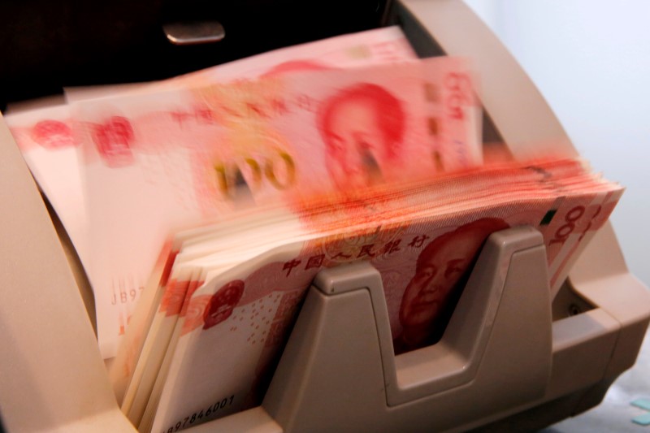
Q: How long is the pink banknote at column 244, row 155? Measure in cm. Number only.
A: 14.4
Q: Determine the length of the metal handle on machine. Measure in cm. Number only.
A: 2.6
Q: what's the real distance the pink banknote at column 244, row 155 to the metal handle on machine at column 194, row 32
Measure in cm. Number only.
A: 9.5
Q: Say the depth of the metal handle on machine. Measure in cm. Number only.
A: 45.1
